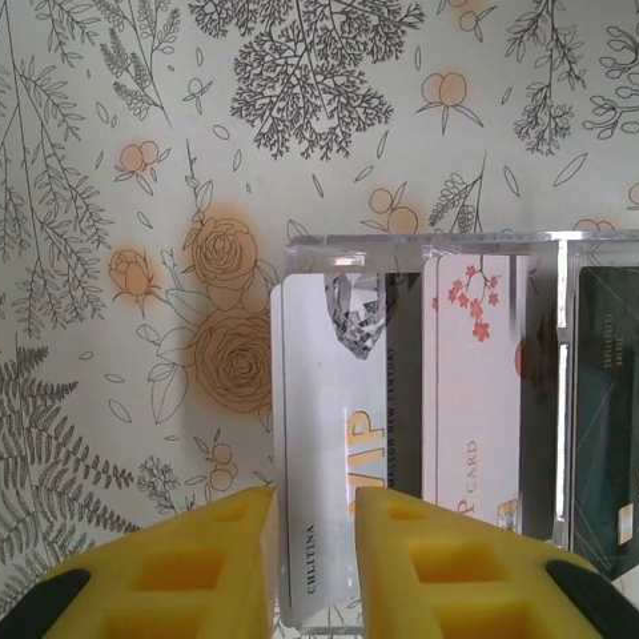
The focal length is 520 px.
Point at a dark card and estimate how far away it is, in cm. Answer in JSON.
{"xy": [623, 329], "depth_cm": 14.1}
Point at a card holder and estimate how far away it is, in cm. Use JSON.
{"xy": [605, 353], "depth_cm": 13.7}
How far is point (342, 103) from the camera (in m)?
0.183
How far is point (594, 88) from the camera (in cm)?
16.7
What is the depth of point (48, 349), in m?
0.215
